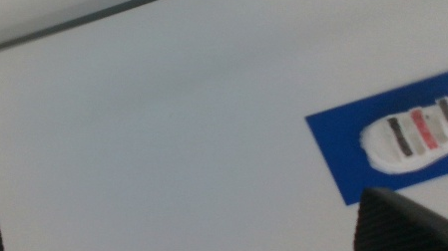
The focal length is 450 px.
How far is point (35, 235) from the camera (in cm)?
47.7
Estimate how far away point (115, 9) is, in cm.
61.1
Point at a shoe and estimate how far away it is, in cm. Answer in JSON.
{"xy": [424, 135], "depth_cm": 42.9}
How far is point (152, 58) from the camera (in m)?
0.548
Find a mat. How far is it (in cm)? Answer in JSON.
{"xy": [338, 144], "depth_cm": 46.4}
